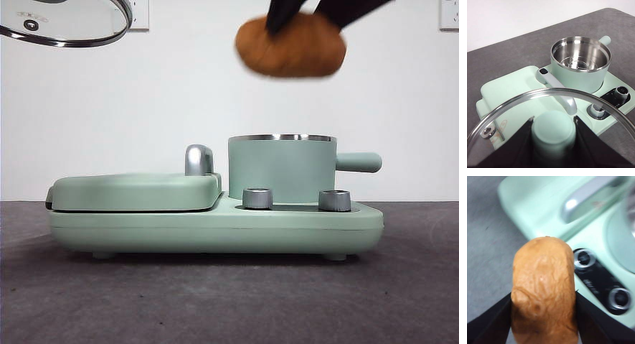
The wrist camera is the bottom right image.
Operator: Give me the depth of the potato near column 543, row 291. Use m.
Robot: About 0.102 meters
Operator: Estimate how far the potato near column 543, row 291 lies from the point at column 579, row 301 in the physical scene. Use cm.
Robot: About 2.4 centimeters
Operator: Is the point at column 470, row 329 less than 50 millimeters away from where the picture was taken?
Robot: Nope
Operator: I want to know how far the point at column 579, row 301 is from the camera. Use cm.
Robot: About 10.5 centimeters
